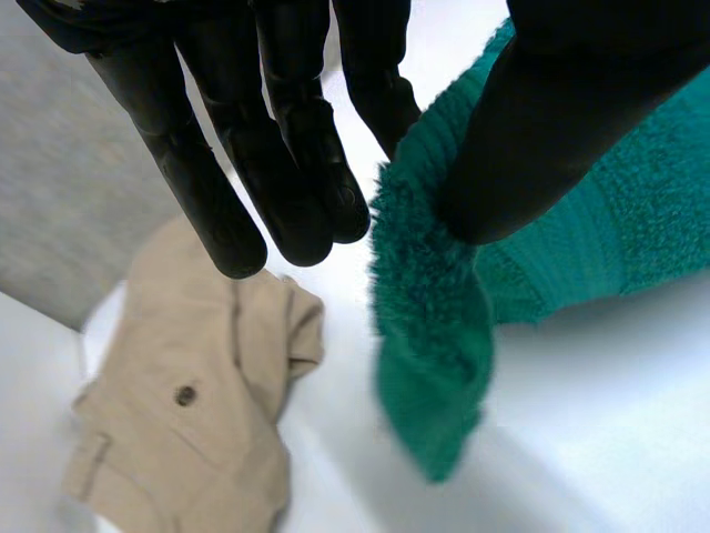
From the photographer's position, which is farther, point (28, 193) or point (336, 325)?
point (28, 193)

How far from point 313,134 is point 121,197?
2.155 ft

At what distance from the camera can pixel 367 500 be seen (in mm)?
271

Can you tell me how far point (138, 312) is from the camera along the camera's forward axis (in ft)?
1.224

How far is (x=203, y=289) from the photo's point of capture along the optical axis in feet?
1.217

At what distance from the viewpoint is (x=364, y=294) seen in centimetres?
38.6

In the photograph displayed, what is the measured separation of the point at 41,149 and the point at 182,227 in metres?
0.273

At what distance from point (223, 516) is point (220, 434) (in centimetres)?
5.1

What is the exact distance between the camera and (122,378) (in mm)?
350

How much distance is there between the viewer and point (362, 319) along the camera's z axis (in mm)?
369

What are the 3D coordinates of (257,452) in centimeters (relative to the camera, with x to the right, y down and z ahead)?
(-6.6, 12.3, 29.2)

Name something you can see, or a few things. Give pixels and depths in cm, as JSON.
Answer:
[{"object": "beige garment", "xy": [188, 401], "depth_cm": 31.8}]

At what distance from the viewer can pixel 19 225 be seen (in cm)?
62.0

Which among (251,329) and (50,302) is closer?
(251,329)

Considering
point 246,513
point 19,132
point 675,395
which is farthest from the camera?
point 19,132

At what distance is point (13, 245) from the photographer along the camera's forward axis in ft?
2.052

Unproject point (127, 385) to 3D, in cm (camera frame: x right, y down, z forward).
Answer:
(-18.2, 9.2, 34.4)

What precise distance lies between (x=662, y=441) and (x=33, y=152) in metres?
0.752
